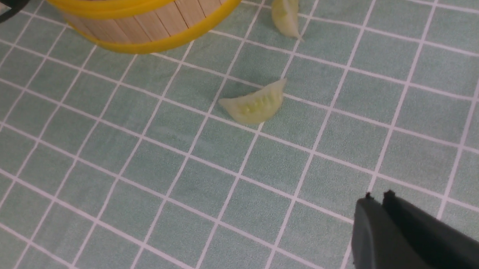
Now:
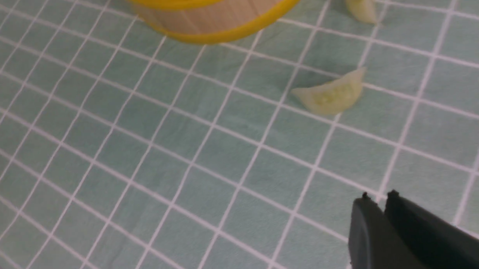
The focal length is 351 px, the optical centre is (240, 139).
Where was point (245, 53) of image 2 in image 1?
[176, 64]
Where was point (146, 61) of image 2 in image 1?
[75, 71]
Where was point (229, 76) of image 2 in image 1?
[160, 86]
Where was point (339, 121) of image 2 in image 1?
[261, 130]
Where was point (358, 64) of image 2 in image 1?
[281, 76]
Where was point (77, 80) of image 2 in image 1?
[2, 92]
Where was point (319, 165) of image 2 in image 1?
[243, 173]
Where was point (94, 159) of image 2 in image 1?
[16, 176]
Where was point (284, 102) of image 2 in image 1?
[212, 113]
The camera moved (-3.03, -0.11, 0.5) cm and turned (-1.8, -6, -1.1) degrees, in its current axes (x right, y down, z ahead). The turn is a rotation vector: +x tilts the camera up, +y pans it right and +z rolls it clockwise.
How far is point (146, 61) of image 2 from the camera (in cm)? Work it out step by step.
In image 1: (75, 71)
Lens distortion: small
Without the rotation = (75, 71) rotated by (1.8, 6, 1.1) degrees = (118, 60)
Shift in x = 118 - 146 = -28 px
Pixels from centre = 118 - 240 = -122 px
Depth = (focal length * move right - pixels from centre * move ahead) / shift = (351 * (-3.03) - (-122) * 0.5) / (-28) = (-1063.53 - (-61)) / (-28) = -1002.53 / (-28) = 35.8 cm
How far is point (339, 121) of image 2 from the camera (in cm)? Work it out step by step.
In image 1: (261, 130)
Lens distortion: small
Without the rotation = (261, 130) rotated by (1.8, 6, 1.1) degrees = (299, 120)
Shift in x = 299 - 339 = -40 px
Pixels from centre = 299 - 240 = 59 px
Depth = (focal length * move right - pixels from centre * move ahead) / shift = (351 * (-3.03) - 59 * 0.5) / (-40) = (-1063.53 - 29.5) / (-40) = -1093.03 / (-40) = 27.3 cm
